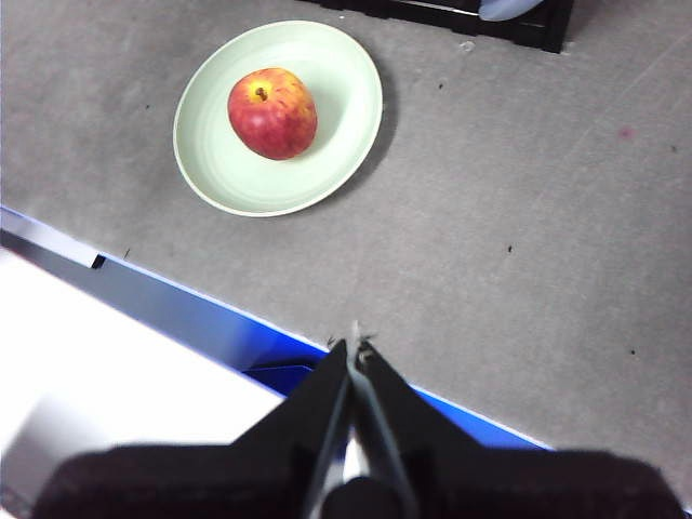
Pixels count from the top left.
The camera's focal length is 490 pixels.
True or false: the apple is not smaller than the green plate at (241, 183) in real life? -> false
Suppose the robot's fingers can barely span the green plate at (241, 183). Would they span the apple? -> yes
